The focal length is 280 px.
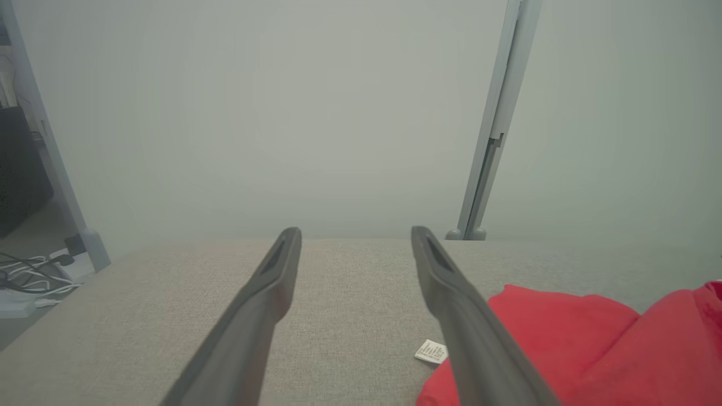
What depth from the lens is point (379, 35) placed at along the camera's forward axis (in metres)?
0.56

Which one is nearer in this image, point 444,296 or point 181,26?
point 444,296

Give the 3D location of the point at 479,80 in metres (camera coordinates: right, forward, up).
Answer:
(0.266, 0.612, 0.307)

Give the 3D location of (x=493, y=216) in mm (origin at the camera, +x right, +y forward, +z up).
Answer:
(375, 777, 4)

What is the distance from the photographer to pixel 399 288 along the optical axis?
33.4 centimetres

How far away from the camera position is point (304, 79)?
58.3 cm

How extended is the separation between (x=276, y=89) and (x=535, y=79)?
582 millimetres

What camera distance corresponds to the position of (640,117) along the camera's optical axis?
66.5cm

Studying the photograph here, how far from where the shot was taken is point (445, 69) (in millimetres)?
596

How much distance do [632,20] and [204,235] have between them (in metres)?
1.13

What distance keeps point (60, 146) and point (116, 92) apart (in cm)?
19.6

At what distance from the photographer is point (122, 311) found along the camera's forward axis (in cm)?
28.8

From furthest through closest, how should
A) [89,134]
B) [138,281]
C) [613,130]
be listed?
[613,130], [89,134], [138,281]

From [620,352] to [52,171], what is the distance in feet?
3.35

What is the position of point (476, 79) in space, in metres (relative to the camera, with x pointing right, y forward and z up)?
(0.259, 0.610, 0.309)

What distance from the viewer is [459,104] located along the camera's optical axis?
2.068 ft

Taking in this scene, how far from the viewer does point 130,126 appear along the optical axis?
586 millimetres

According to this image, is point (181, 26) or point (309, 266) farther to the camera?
point (181, 26)

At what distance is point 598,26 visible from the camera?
1.884ft

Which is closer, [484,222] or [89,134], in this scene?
[89,134]

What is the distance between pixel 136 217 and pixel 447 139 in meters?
0.79

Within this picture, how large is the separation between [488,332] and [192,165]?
2.386 ft

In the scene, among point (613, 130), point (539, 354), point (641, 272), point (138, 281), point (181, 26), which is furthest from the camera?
point (613, 130)
